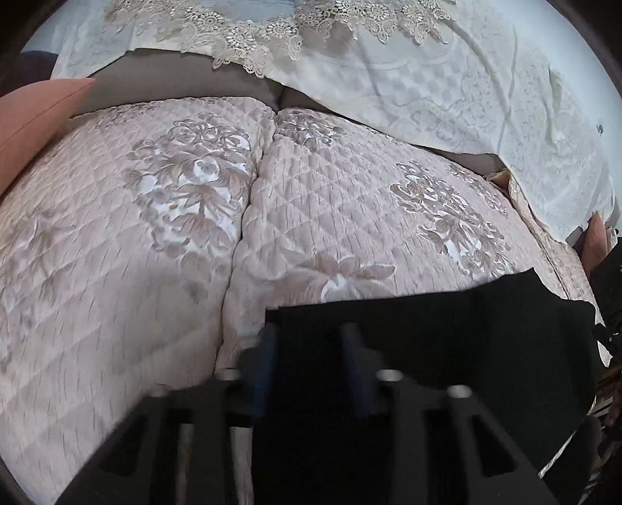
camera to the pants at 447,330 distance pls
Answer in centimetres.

13.5 centimetres.

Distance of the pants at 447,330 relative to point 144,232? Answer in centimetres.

22.0 centimetres.

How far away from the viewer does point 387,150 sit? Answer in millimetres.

325 millimetres.

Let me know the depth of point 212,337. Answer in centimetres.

13.2 centimetres.

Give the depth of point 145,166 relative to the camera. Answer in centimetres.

18.3 centimetres.

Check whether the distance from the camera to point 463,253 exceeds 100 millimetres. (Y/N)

Y.

